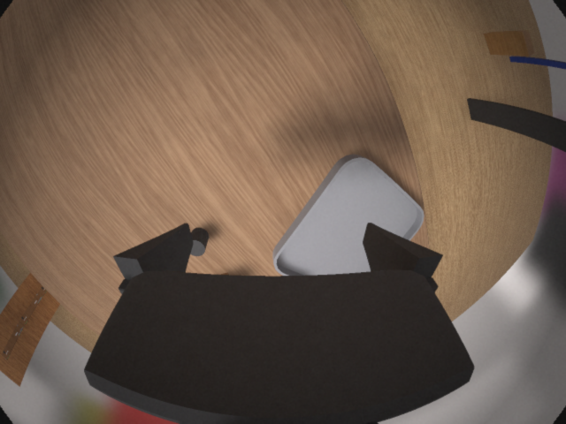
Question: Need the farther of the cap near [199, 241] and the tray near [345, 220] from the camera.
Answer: the tray

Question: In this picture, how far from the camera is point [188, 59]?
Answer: approximately 13 cm

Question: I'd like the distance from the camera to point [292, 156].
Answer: approximately 19 cm

